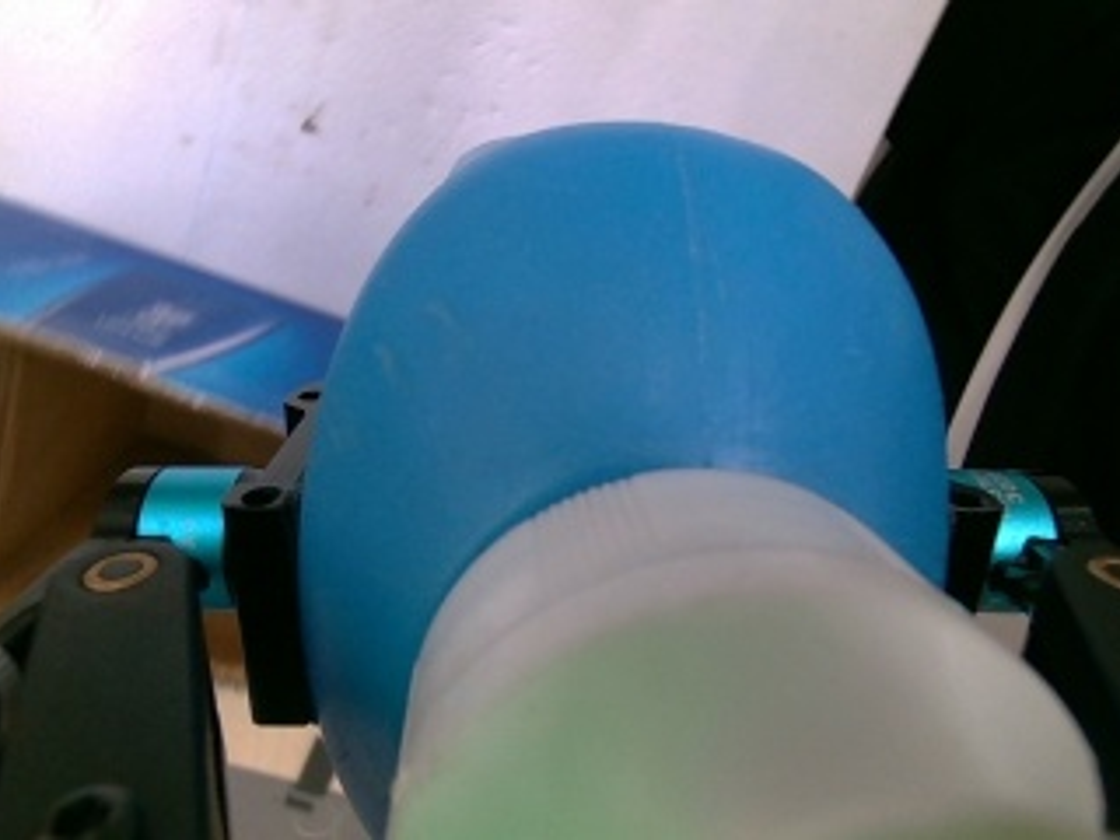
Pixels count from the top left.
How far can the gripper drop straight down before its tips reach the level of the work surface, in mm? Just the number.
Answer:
273
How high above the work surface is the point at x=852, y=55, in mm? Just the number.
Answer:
0
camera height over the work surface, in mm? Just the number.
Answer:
380
